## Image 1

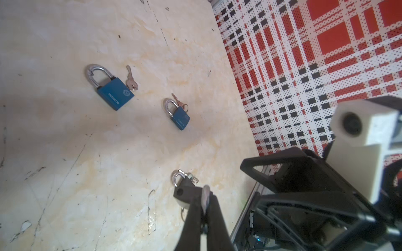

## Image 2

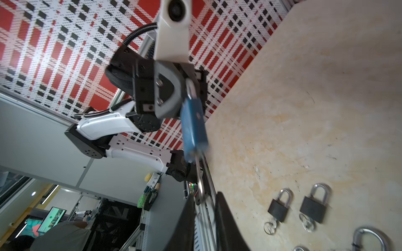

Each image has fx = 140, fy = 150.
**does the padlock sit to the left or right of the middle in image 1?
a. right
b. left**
b

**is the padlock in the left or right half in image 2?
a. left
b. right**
b

